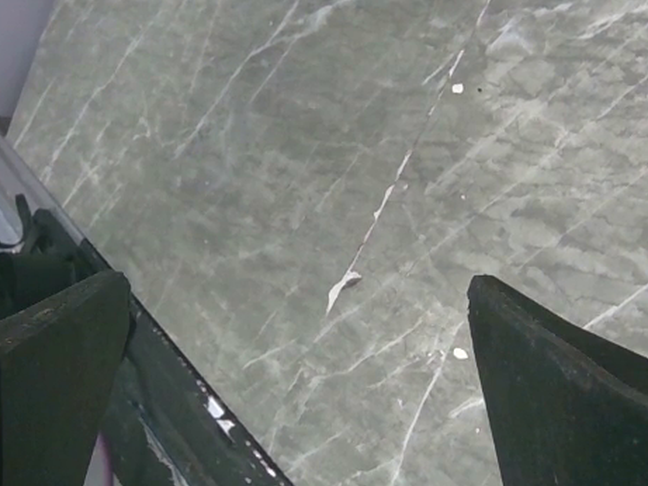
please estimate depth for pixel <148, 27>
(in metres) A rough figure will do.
0.53 m

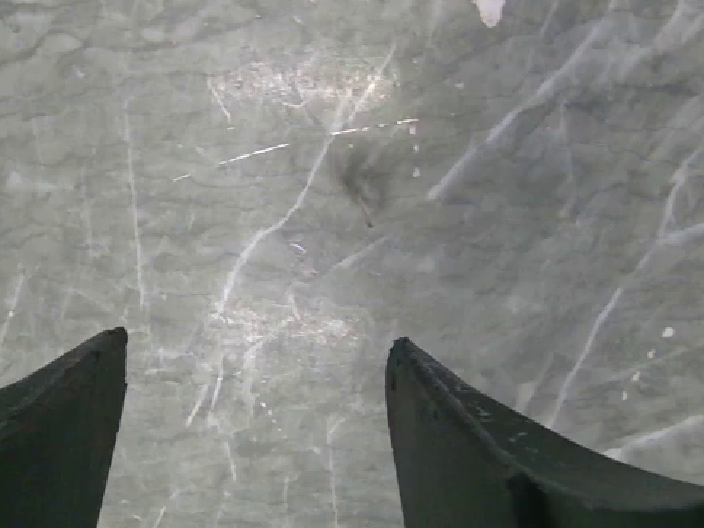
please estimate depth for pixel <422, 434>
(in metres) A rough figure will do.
0.11 m

